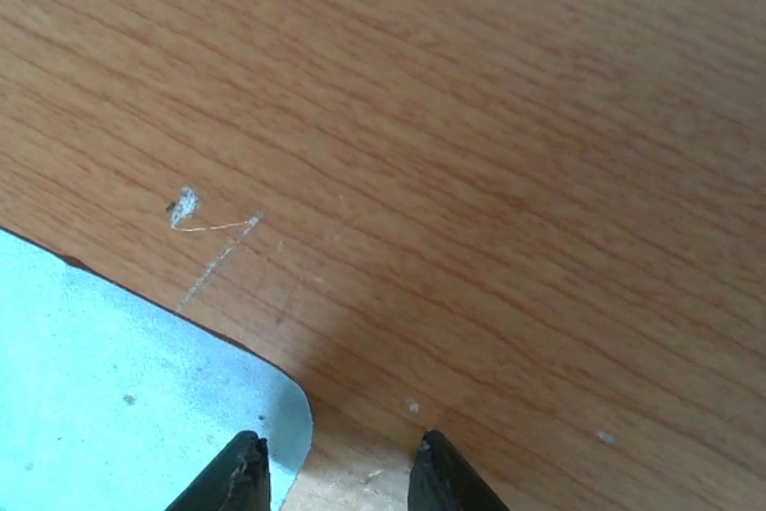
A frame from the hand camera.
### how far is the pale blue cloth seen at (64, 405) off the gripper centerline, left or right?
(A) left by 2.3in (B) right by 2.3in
(A)

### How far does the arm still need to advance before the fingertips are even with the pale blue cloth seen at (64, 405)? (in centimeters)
1.5cm.

